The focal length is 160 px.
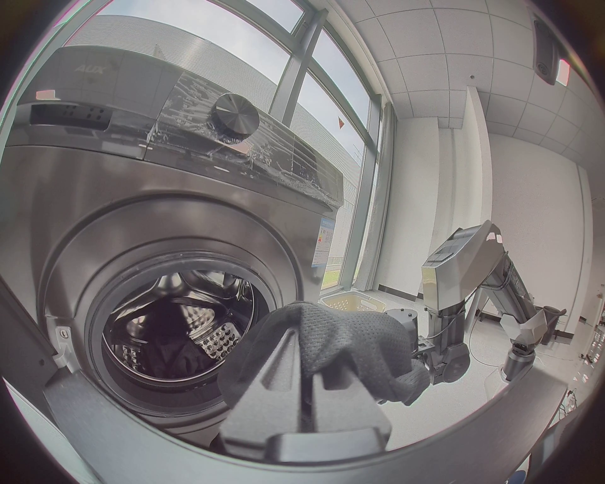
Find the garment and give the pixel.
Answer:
(354,339)

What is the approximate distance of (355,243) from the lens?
2.115 metres

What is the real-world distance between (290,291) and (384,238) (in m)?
2.367

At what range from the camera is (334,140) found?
144.0 centimetres

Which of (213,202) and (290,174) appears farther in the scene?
(290,174)

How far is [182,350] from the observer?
0.934ft

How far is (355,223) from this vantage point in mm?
2100

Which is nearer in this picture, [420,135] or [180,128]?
[180,128]

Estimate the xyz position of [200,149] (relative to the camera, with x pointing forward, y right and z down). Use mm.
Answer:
(142, -107, -98)

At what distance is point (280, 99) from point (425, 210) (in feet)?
7.447

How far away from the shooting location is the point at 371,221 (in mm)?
2150

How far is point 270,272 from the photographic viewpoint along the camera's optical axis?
27.7 centimetres

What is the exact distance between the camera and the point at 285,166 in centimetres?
23.0

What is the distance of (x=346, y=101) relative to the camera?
1360mm

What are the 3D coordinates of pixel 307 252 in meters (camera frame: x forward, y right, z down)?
(0.329, 0.009, 0.021)

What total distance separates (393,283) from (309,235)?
2.451m

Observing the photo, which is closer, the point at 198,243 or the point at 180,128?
the point at 180,128

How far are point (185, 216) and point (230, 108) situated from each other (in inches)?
5.21
